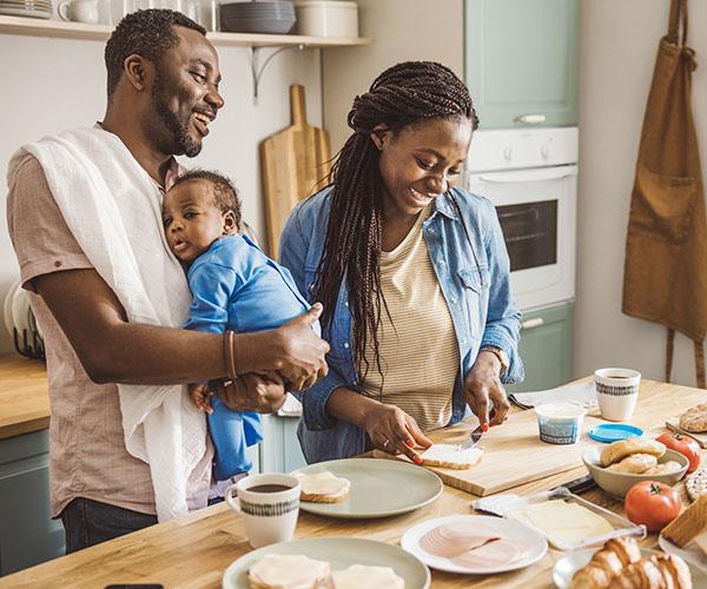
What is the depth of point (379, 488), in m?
1.534
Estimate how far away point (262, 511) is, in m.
1.311
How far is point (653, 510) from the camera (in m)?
1.383
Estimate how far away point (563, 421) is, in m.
1.764
